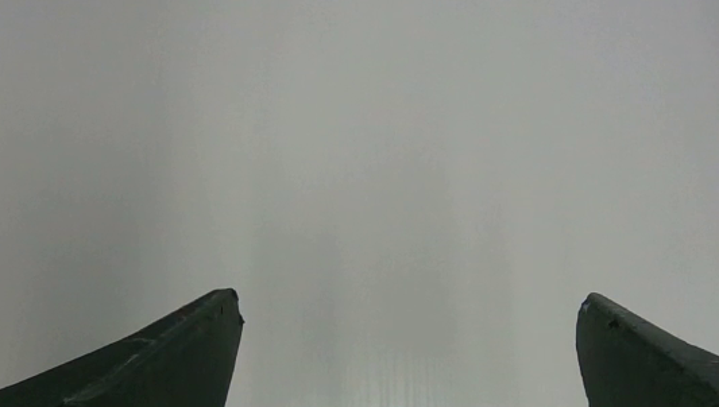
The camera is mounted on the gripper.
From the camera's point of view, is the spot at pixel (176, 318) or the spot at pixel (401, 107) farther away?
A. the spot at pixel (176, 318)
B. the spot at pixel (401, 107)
B. the spot at pixel (401, 107)
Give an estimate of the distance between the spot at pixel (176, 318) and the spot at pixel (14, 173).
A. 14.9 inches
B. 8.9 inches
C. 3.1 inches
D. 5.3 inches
B. 8.9 inches
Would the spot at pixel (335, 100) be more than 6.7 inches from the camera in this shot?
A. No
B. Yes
B. Yes
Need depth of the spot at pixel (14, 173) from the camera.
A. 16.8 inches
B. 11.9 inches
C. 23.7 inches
B. 11.9 inches
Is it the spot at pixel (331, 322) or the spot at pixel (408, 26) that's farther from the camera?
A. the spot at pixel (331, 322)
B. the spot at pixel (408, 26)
B. the spot at pixel (408, 26)
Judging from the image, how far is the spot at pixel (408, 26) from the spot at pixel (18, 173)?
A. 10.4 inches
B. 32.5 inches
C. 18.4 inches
A. 10.4 inches
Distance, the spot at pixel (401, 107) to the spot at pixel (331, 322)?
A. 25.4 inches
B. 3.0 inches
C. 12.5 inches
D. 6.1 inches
D. 6.1 inches
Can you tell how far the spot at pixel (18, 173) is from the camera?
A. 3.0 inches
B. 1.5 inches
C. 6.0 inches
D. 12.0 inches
D. 12.0 inches
